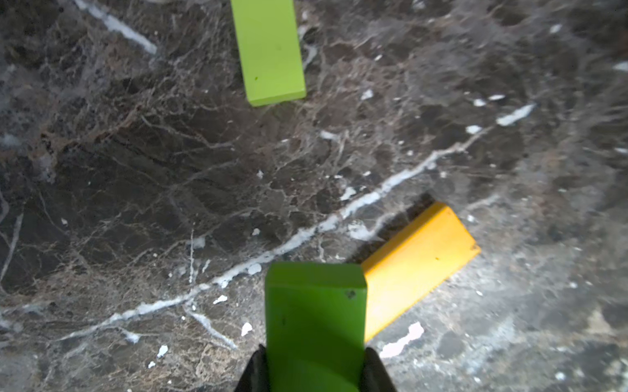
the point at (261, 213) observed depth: 0.158 meters
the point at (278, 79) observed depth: 0.138 meters
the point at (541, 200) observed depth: 0.156 meters
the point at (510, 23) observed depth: 0.148 meters
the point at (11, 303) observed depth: 0.165 meters
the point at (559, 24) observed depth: 0.148 meters
